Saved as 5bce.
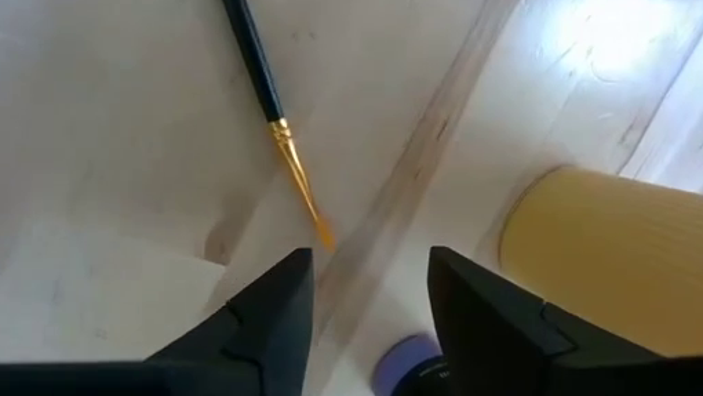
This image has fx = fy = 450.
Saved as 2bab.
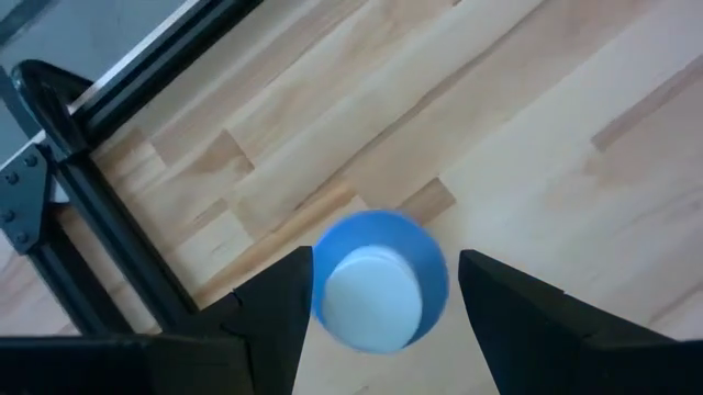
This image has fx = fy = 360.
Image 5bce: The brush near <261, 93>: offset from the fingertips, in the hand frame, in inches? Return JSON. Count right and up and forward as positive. {"right_in": -1.2, "up_in": 1.6, "forward_in": 0.7}
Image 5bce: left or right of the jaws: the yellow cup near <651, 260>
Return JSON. {"estimate": "right"}
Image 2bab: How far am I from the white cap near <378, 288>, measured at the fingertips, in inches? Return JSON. {"estimate_in": 0.7}
